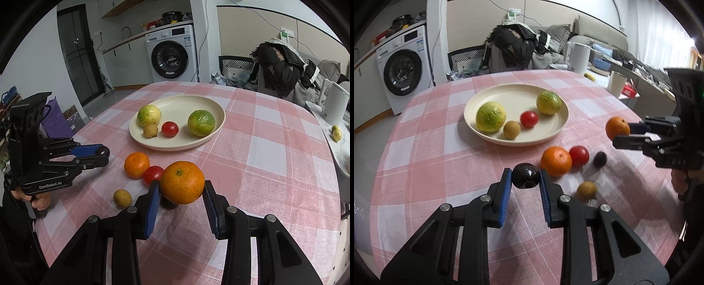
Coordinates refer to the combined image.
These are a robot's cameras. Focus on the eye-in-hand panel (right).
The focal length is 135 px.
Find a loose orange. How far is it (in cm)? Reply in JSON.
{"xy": [556, 161], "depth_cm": 15.4}
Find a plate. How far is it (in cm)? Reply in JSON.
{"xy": [512, 100], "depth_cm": 29.2}
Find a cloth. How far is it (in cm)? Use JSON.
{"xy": [529, 154], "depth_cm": 19.6}
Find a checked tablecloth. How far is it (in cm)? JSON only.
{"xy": [426, 166], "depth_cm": 16.3}
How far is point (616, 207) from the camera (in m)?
0.133
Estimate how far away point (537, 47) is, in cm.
107.7
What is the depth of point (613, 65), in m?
0.978
